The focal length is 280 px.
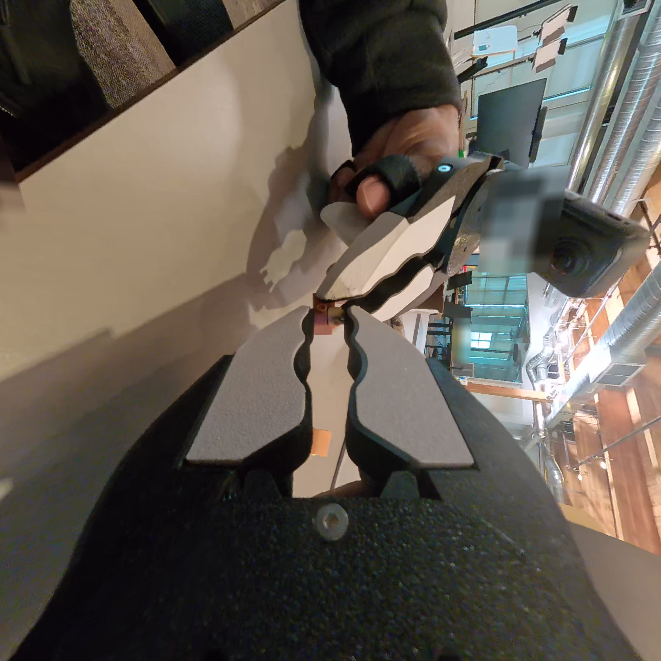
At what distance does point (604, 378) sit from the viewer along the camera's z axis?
377.4 cm

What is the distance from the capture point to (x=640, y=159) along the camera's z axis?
356.4 cm

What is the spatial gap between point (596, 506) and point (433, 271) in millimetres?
6534

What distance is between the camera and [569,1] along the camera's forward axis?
394.9cm

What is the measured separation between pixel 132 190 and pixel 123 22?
3.707 feet

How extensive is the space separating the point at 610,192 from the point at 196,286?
6.250 meters

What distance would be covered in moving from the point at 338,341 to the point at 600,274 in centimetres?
19.2

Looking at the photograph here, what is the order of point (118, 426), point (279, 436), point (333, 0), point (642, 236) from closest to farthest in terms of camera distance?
point (279, 436)
point (118, 426)
point (642, 236)
point (333, 0)

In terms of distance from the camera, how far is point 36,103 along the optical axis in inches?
5.44

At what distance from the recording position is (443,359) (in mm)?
4723

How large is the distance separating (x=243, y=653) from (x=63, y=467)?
0.092m

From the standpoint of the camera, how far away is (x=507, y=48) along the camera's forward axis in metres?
1.671

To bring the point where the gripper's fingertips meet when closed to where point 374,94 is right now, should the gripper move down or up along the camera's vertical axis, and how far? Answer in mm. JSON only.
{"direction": "up", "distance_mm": 162}

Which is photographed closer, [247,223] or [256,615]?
[256,615]

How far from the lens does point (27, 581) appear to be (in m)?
0.083

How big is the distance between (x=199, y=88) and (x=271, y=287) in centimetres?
10.1

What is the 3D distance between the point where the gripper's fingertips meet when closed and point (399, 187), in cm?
7.6

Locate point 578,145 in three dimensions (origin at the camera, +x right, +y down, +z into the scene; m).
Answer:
(4.406, -3.293, 4.925)

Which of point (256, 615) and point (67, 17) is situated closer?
point (256, 615)

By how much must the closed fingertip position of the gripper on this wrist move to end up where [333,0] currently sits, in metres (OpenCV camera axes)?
(0.002, -0.205, 0.036)

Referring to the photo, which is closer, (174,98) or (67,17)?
(174,98)

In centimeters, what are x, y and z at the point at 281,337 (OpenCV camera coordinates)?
(-1.8, 0.3, 10.3)

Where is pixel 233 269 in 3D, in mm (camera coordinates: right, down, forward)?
(-52, -33, 150)

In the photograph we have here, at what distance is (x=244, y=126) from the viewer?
151 millimetres

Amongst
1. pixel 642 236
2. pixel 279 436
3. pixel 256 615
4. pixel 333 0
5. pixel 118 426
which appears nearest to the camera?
pixel 256 615

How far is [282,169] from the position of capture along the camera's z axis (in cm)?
18.3

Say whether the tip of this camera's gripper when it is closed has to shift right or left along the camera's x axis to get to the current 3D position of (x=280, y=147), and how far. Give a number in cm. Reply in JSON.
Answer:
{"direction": "left", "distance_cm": 3.2}
